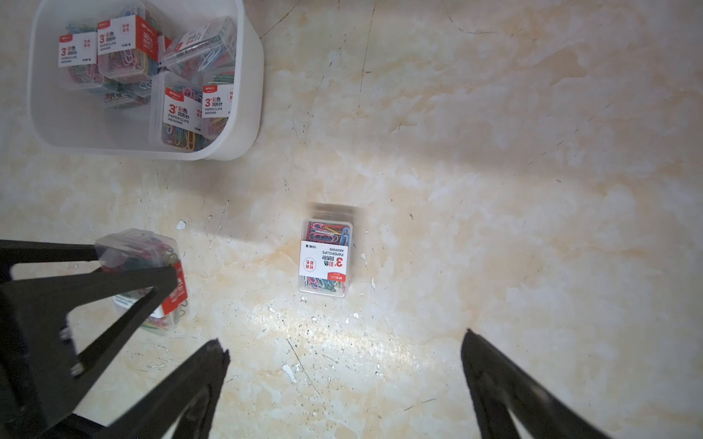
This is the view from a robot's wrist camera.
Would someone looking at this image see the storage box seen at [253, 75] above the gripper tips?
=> yes
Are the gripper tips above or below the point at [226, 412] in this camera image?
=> above
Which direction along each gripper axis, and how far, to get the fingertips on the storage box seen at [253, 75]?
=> left by 0.092 m; up by 0.092 m; forward by 0.210 m
